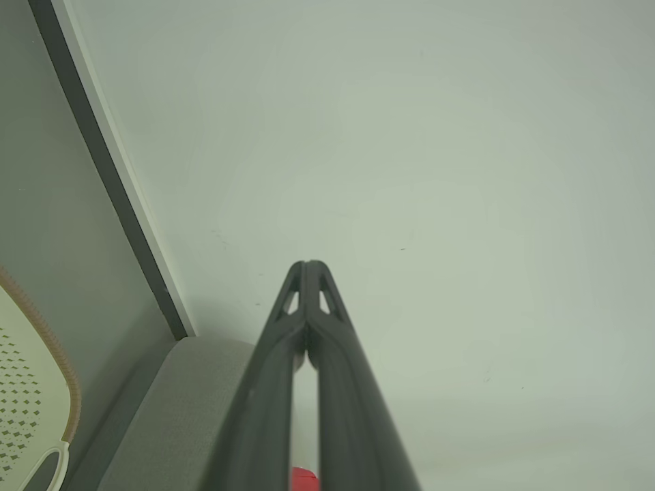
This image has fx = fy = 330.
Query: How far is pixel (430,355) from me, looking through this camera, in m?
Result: 0.80 meters.
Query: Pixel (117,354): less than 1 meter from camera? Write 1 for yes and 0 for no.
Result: 1
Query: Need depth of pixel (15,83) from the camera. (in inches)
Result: Its depth is about 18 inches.
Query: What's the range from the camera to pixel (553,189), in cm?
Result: Roughly 59 centimeters from the viewpoint.
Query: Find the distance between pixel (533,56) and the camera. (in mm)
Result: It's about 499 millimeters away.
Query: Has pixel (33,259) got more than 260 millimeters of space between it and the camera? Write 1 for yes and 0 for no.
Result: 1
